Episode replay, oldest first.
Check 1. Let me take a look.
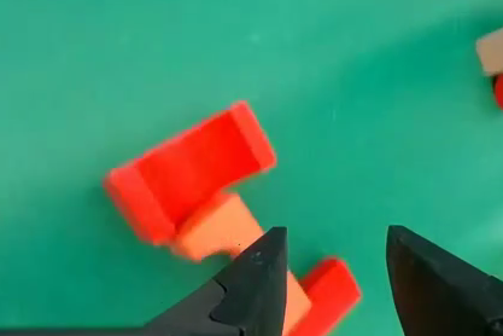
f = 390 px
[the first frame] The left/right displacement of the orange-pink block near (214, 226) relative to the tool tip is four centimetres left.
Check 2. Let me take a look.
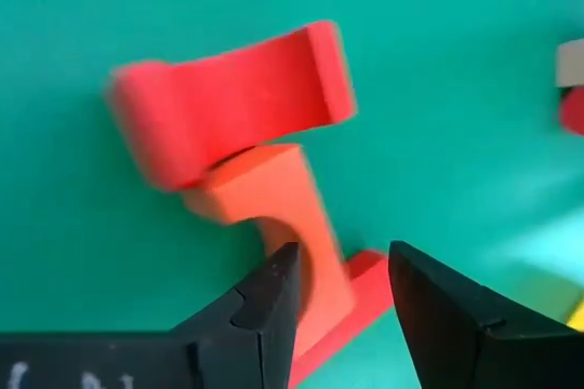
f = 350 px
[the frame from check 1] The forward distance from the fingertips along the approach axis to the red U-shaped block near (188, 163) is five centimetres.
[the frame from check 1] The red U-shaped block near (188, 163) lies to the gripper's left.
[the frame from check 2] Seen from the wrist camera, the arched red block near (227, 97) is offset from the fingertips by three centimetres left.
